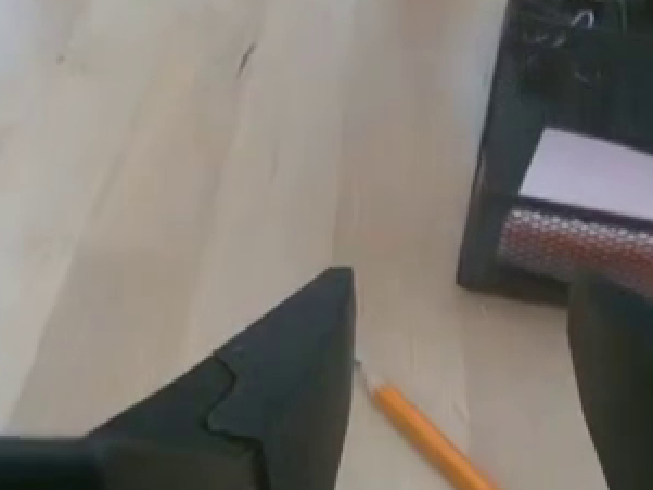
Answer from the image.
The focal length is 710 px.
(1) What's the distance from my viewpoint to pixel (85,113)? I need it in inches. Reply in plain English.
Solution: The estimated depth of pixel (85,113) from the camera is 12.8 inches.
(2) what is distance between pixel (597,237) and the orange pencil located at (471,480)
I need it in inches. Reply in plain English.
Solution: The estimated distance from the orange pencil located at (471,480) to pixel (597,237) is 3.4 inches.
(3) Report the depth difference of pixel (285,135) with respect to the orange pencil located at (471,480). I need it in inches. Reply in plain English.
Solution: The additional distance from the camera to pixel (285,135), beyond the orange pencil located at (471,480), is 4.2 inches.
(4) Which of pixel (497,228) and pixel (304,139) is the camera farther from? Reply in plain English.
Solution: Given pixel (497,228) and pixel (304,139), the farther one from the lens is pixel (304,139).
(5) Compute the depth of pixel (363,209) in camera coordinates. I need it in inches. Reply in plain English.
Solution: From the viewpoint of this photo, pixel (363,209) is 11.1 inches away.
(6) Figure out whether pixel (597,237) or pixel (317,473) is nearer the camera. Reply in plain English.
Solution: Between pixel (597,237) and pixel (317,473), the nearer to the camera turns out to be pixel (317,473).
